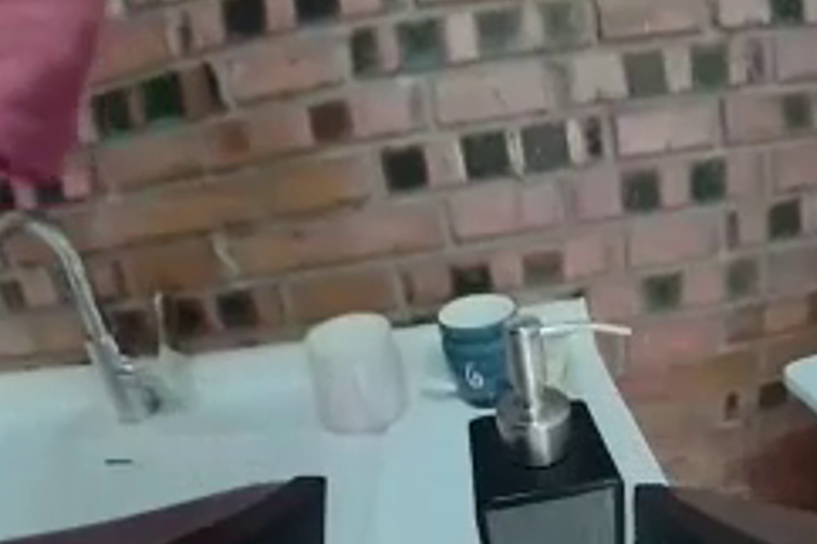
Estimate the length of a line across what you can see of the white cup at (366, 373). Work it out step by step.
Actual size ~ 8.4 cm
Opposite edges: (313, 382), (403, 367)
Apparent size = sqrt((403 - 313)**2 + (382 - 367)**2) = 91 px
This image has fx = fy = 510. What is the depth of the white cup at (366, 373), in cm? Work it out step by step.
Depth = focal length * actual size / apparent size = 510 * 8.4 / 91 = 47.1 cm
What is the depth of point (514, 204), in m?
0.52
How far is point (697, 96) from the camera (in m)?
0.50
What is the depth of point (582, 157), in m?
0.51
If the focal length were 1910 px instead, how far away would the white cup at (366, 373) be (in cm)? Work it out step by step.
Depth = focal length * actual size / apparent size = 1910 * 8.4 / 91 = 176.3 cm
